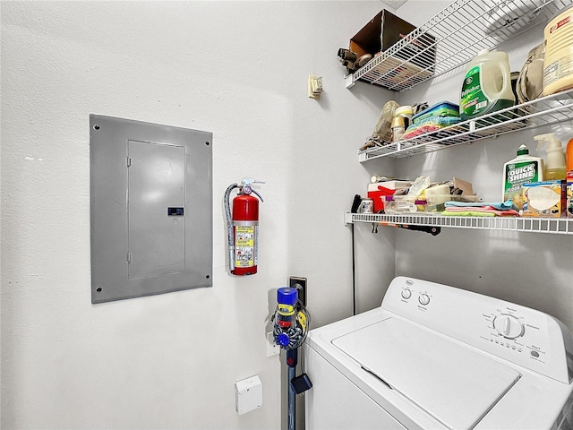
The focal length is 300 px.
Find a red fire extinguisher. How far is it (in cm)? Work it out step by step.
Pixel: (243, 227)
Edges: (243, 179), (243, 274)
Span in pixels = 274 - 179 = 95 px
Actual span ~ 35.4 cm
Distance = focal length * actual span / span in pixels = 300 * 35.4 / 95 = 111.8 cm
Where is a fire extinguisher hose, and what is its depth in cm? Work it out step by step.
Pixel: (229, 224)
Edges: (229, 185), (231, 270)
Span in pixels = sqrt((231 - 229)**2 + (270 - 185)**2) = 85 px
Actual span ~ 32.2 cm
Distance = focal length * actual span / span in pixels = 300 * 32.2 / 85 = 113.6 cm
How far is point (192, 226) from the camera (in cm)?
109.7
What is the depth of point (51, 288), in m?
0.91
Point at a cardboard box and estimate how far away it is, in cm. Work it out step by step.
Pixel: (389, 37)
Edges: (361, 30), (435, 56)
Span in pixels = sqrt((435 - 361)**2 + (56 - 30)**2) = 78 px
Actual span ~ 34.5 cm
Distance = focal length * actual span / span in pixels = 300 * 34.5 / 78 = 132.7 cm
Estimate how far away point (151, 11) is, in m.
1.02
